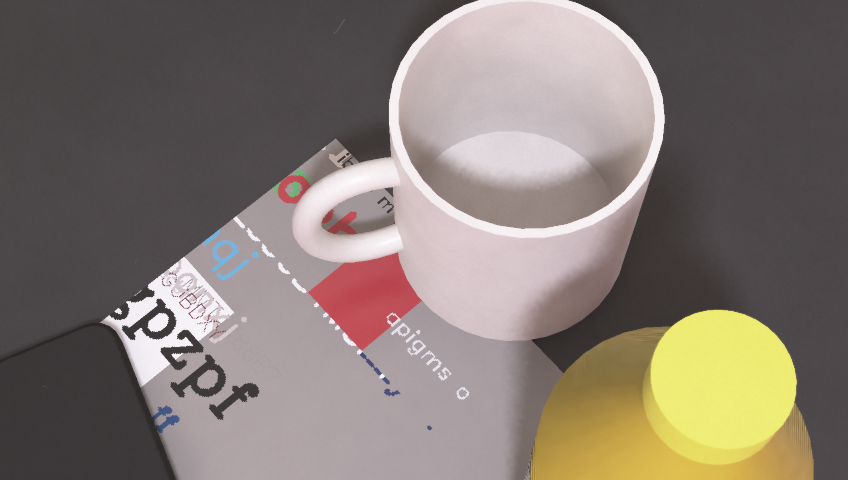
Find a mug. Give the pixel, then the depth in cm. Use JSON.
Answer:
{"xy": [507, 157], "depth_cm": 55.3}

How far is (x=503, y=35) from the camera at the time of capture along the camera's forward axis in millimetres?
491

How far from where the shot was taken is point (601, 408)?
0.336 m

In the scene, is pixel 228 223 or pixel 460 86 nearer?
pixel 460 86

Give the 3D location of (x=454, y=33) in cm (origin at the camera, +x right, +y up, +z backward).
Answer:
(1.0, 6.8, -47.8)

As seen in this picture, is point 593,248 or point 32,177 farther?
point 32,177

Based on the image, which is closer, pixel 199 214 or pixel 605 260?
pixel 605 260

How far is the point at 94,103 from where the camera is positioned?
56.9cm

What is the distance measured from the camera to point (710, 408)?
0.295 metres

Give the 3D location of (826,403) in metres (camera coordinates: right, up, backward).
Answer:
(0.145, -0.059, -0.520)

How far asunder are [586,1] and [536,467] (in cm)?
27.7

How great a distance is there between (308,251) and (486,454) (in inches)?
3.79

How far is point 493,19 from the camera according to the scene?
481mm

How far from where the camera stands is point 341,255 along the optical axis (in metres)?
0.508

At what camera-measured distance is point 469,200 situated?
21.51 inches

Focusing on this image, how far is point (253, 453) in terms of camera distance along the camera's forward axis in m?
0.513

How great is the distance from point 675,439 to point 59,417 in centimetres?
27.8

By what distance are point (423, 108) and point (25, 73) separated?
174 millimetres
